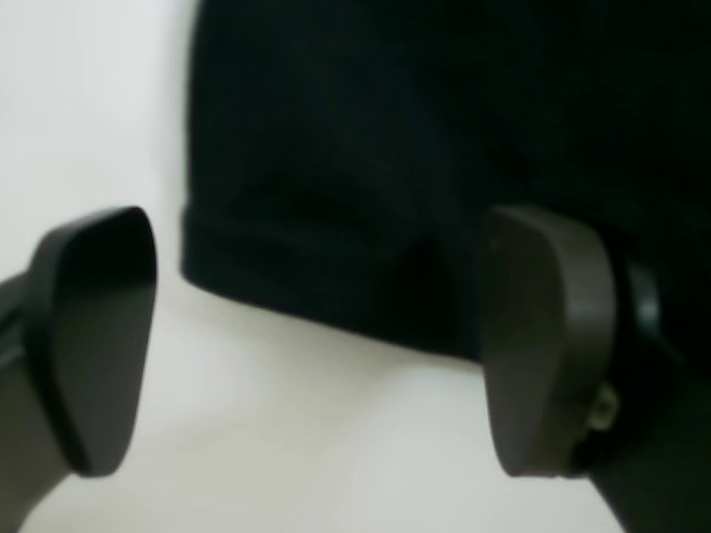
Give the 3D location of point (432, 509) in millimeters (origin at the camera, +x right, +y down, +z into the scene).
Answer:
(19, 62, 158)

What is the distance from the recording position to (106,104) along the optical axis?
138 millimetres

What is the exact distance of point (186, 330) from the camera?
0.506 ft

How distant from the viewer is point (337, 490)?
16.3cm

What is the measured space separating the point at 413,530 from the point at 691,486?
4.07 inches

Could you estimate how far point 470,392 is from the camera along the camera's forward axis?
14.3 cm

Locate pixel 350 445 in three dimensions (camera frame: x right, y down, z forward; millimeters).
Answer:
(-1, 45, 157)

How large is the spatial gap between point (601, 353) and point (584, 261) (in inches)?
0.44

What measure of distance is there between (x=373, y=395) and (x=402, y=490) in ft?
0.093

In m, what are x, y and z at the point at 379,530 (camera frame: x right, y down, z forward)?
(0.006, 0.070, 0.164)

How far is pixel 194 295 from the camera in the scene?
151 mm

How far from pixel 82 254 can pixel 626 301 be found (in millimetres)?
71

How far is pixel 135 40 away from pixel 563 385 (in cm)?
11.0

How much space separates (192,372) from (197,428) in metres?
0.018

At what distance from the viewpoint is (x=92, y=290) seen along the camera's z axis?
0.288ft

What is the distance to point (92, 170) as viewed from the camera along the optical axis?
14.4 centimetres

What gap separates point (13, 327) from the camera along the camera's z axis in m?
0.078

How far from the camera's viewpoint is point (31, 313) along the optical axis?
0.077 meters
